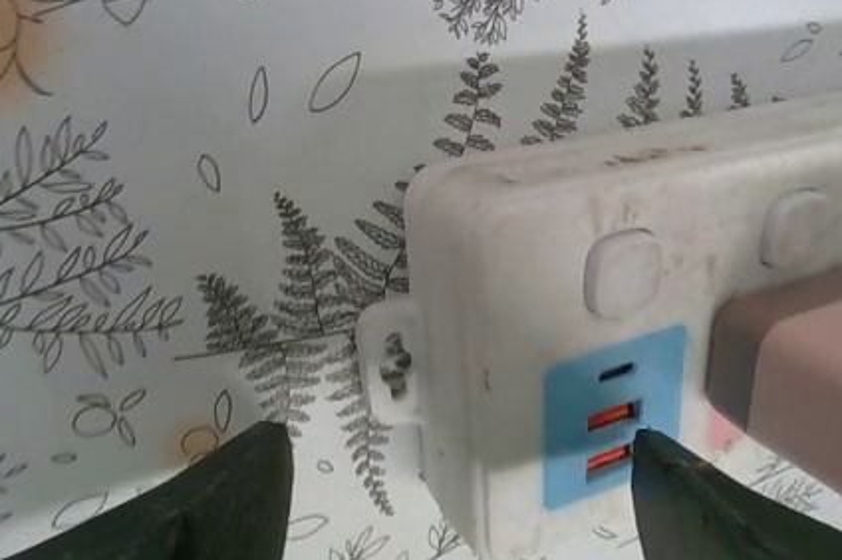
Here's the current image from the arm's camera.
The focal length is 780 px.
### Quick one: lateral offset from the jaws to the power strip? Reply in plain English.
1.9 centimeters right, approximately.

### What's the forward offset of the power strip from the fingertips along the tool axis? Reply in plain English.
Estimated 1.5 centimeters.

